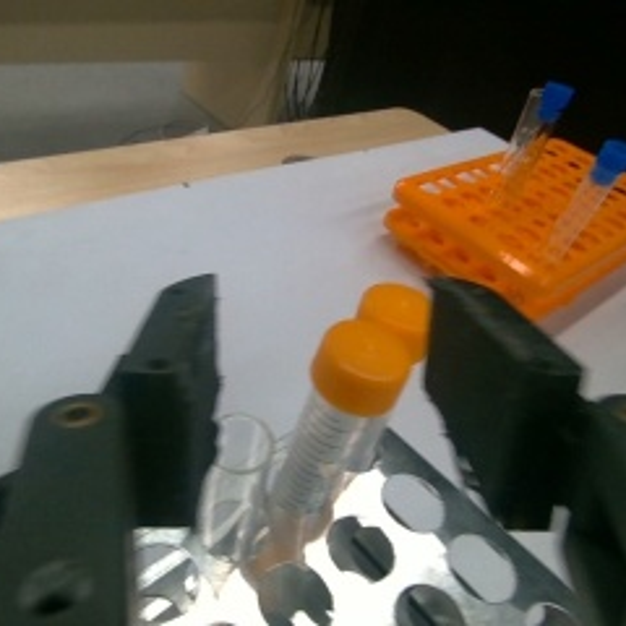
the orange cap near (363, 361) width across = 2 cm.
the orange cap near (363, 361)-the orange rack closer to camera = The orange cap.
